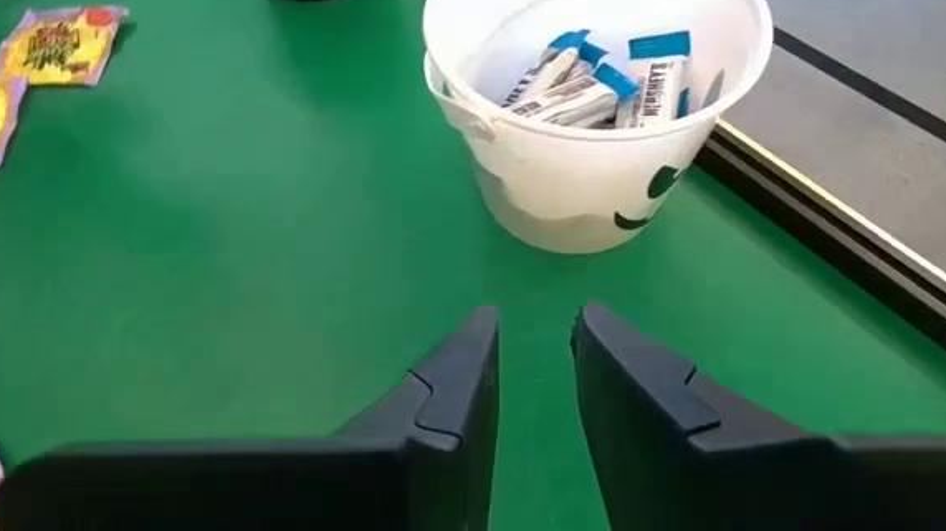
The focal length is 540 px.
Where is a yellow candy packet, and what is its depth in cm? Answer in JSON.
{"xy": [53, 52], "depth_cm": 39.1}
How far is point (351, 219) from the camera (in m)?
0.32
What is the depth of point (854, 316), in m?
0.27
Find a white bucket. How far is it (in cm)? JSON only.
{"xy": [574, 182], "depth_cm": 22.6}
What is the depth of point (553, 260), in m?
0.30
